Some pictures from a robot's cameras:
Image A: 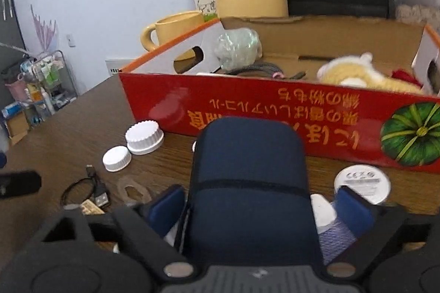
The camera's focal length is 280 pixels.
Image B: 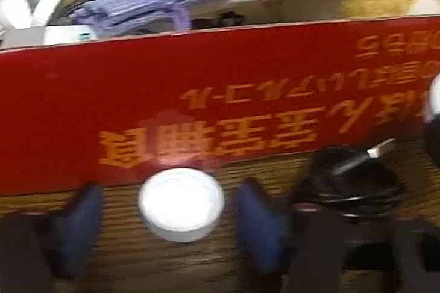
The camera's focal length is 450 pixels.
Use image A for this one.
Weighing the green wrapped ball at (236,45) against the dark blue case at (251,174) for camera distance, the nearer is the dark blue case.
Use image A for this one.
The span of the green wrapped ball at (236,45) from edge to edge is 2.7 inches.
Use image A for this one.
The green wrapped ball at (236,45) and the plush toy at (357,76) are 8.2 inches apart.
